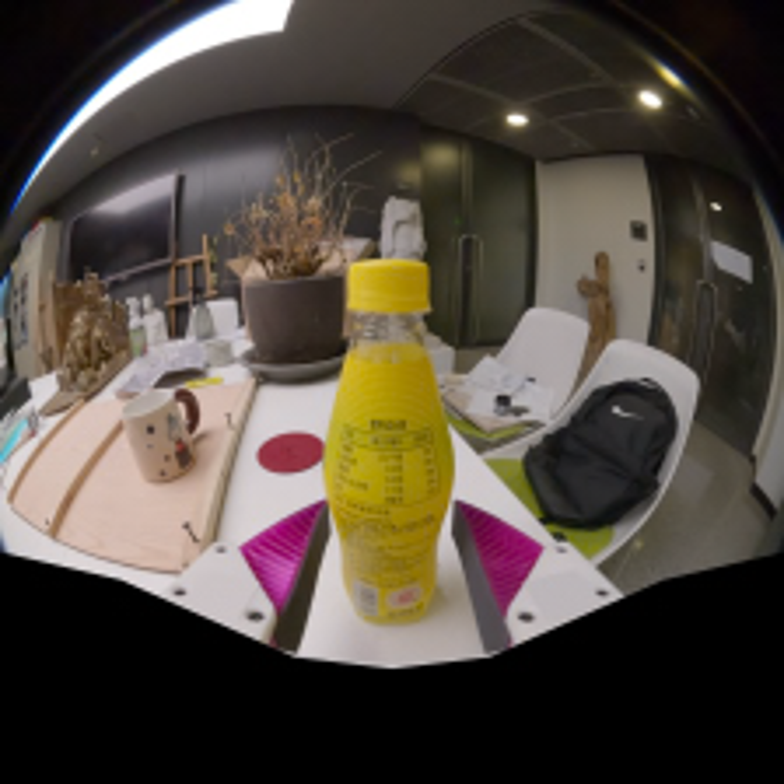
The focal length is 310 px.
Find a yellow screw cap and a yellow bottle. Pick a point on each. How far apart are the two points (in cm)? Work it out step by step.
Yellow screw cap: pixel (386, 285), depth: about 10.1 cm
Yellow bottle: pixel (386, 456), depth: about 11.6 cm
Difference in the image plane: about 6.2 cm
Depth difference = 11.6 - 10.1 = 1.5 cm
Total distance = sqrt(difference in the image plane^2 + depth difference^2) = sqrt(6.2^2 + 1.5^2) = 6.4 cm
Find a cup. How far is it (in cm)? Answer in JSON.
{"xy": [159, 435], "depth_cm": 27.8}
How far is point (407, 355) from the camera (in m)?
0.111
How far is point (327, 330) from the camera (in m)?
0.617
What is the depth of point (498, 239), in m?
3.197
